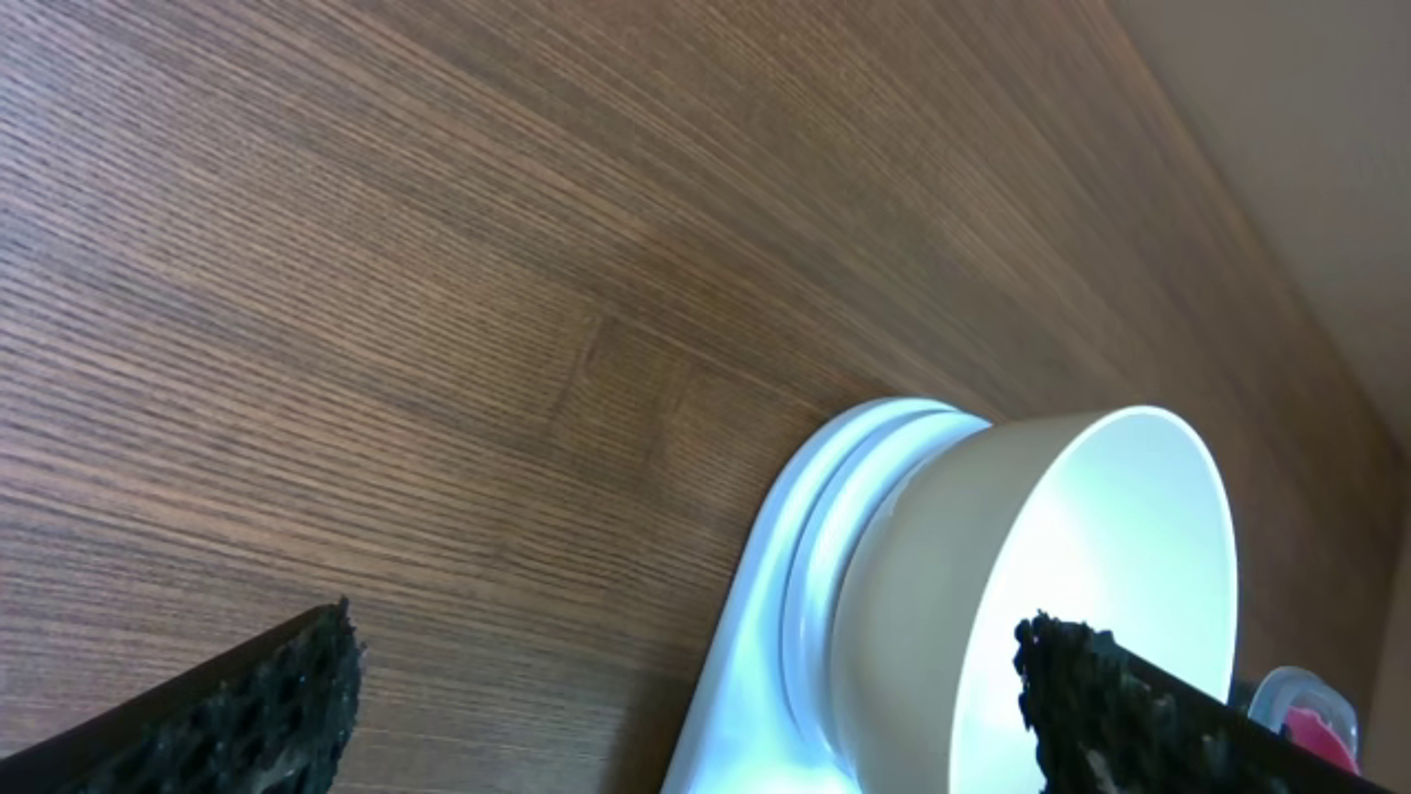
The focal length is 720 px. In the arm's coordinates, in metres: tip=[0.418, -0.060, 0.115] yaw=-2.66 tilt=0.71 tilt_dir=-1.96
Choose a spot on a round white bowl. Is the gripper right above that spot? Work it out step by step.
Round white bowl: pixel (1061, 519)
Going straight down, the gripper lands at: (455, 507)
Error right in the picture ≈ 0.217 m
Error up in the picture ≈ -0.016 m
Picture right, in the arm's axes = (cos(yaw), sin(yaw)) = (cos(-2.66), sin(-2.66)) = (-0.886, -0.463)
Picture up, in the arm's axes = (-sin(yaw), cos(yaw)) = (0.463, -0.886)
Move = error right · picture right + error up · picture up = 0.217 · (-0.886, -0.463) + (-0.016) · (0.463, -0.886) = (-0.200, -0.086) m
Target = tip + move = (0.418, -0.060) + (-0.200, -0.086) = (0.218, -0.146) m
Length of the move = √((-0.200)² + (-0.086)²) = 0.218 m
Lined up (within 0.02 m)? 0.218 ≥ 0.02, so no
